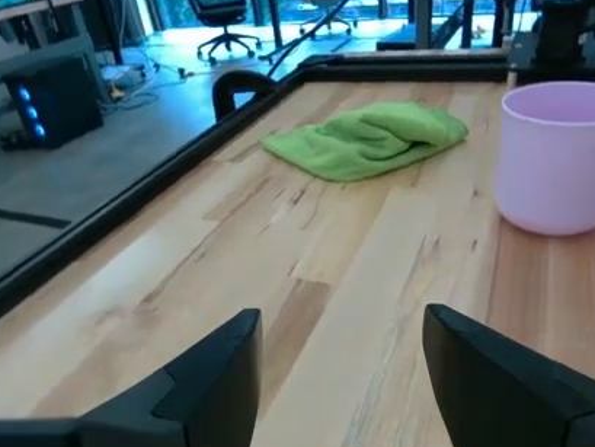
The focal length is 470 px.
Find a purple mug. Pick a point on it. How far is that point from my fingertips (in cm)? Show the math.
Where the fingertips would meet: at (340, 327), depth ≈ 11.0 cm
Purple mug: at (566, 155), depth ≈ 29.7 cm
Ahead = object depth − fingertip depth = 29.7 − 11.0 = 18.7 cm
Right of the fingertips ≈ 16.1 cm
Down from the fingertips ≈ -7.6 cm
Distance = √(ahead² + right² + down²) = √(18.7² + 16.1² + (-7.6)²) = 25.8 cm
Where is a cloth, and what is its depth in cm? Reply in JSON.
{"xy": [370, 136], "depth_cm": 44.5}
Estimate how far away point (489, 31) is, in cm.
313.2
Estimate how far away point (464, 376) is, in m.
0.085
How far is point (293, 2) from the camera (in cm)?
460.1
